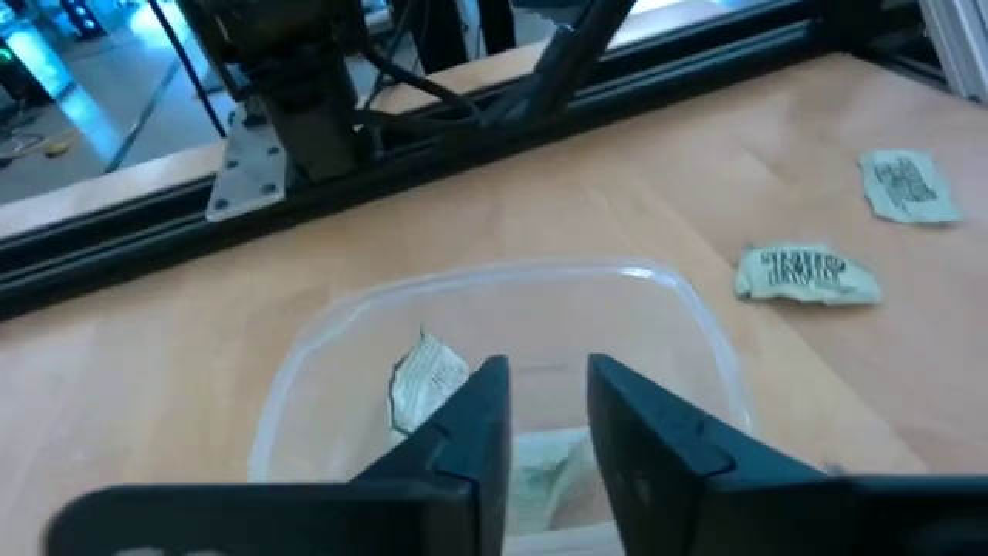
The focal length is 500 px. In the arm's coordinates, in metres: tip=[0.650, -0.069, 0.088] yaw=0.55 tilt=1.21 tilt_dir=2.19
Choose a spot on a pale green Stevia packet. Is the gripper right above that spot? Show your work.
Pale green Stevia packet: at (794, 271)
Where the gripper would land: (577, 526)
Gap right in the picture ~ 0.104 m
Gap up in the picture ~ 0.093 m
Picture right, in the arm's axes = (cos(yaw), sin(yaw)) = (cos(0.55), sin(0.55)) = (0.853, 0.523)
Picture up, in the arm's axes = (-sin(yaw), cos(yaw)) = (-0.523, 0.853)
Move = gap right * picture right + gap up * picture up = 0.104 * (0.853, 0.523) + 0.093 * (-0.523, 0.853) = (0.040, 0.134) m
Goal = tip + move = (0.650, -0.069) + (0.040, 0.134) = (0.690, 0.065) m
Length of the move = sqrt(0.040**2 + 0.134**2) = 0.140 m
Lined up (within 0.02 m)? 0.140 >= 0.02, so no
